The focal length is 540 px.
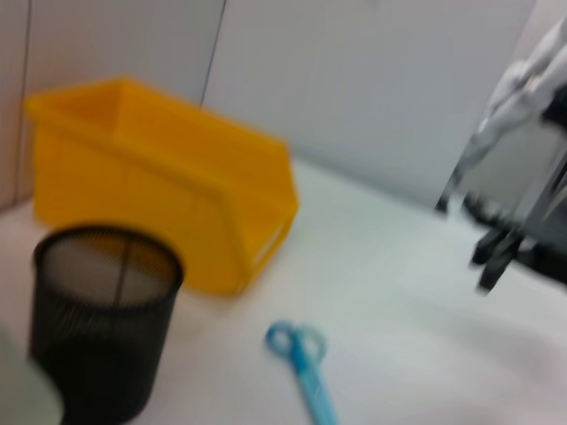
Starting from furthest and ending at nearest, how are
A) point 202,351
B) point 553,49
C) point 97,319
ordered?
point 553,49 > point 202,351 > point 97,319

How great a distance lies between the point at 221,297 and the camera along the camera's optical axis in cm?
48.2

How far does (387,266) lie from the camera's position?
0.62 m

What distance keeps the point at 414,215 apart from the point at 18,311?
1.769 feet

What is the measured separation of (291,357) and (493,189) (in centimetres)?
221.6

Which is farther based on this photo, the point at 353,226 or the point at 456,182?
the point at 456,182

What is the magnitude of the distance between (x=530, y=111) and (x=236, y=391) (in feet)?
5.49

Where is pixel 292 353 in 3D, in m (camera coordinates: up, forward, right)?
(-0.112, 0.435, 0.012)

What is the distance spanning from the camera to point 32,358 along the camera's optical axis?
312 millimetres

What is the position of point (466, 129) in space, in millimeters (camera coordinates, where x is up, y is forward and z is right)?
(123, 783, 272)

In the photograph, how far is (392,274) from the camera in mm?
606

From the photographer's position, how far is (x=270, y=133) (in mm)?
857

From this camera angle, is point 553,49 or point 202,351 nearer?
point 202,351

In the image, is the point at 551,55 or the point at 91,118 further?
the point at 551,55

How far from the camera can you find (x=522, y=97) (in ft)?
5.74

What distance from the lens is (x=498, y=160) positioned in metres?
2.38

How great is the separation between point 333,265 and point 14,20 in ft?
1.23

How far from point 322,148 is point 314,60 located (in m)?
0.13

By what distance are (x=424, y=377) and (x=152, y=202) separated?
27.5 centimetres

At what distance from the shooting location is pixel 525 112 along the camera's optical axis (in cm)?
176.2

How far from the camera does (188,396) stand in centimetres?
37.6

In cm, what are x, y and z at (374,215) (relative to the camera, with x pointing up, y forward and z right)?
(-0.1, 73.3, 13.1)

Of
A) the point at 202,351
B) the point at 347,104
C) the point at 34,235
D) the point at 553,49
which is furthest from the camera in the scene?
the point at 553,49
